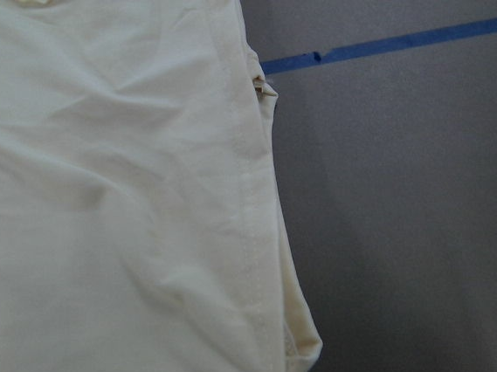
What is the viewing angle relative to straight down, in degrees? 21°
